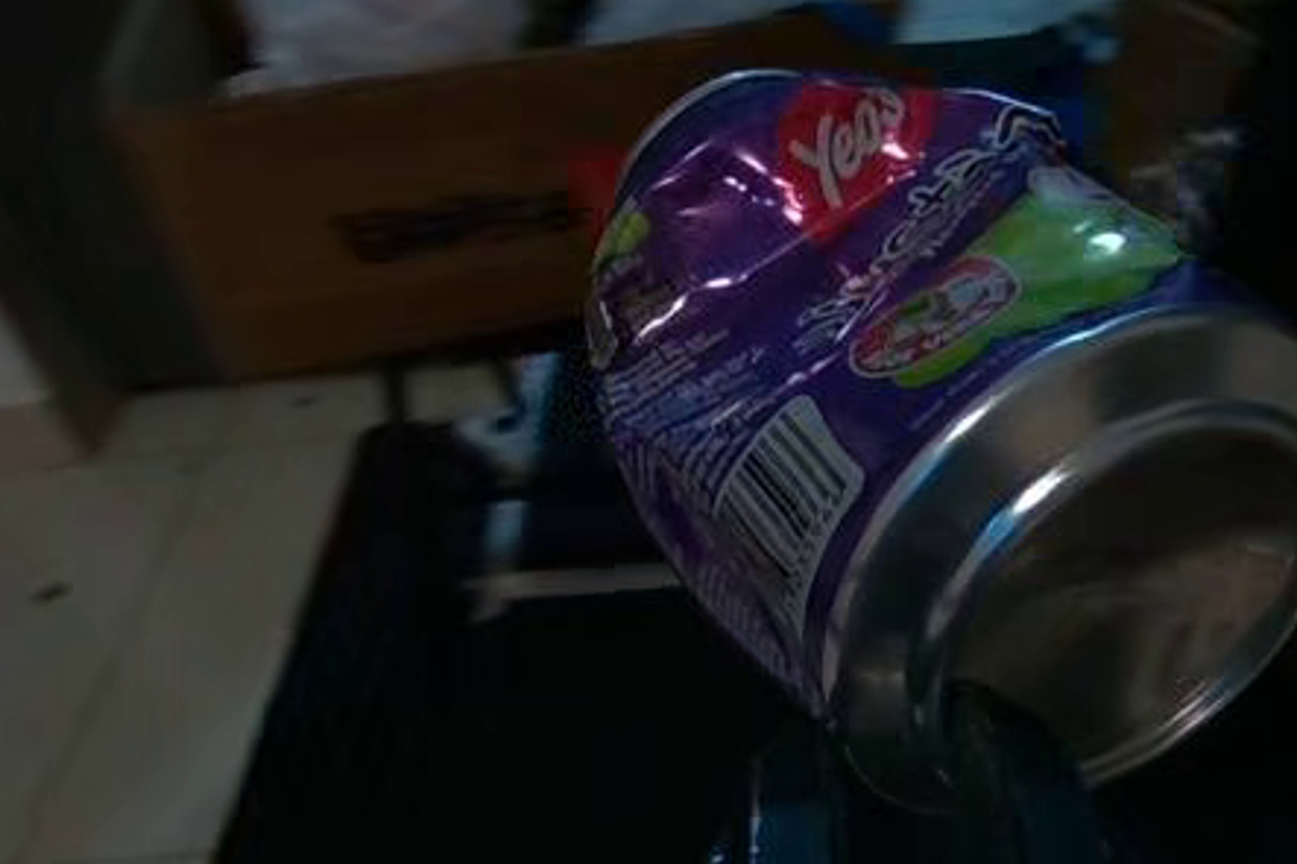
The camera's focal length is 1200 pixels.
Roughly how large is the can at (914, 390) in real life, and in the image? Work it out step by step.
True span ≈ 10.3 cm
Endpoints: (652, 128), (1226, 702)
Span in the image = √((1226 - 652)² + (702 - 128)²) = 812 px
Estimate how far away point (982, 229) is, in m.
0.119
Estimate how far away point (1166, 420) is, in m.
0.103
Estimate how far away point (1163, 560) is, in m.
0.119
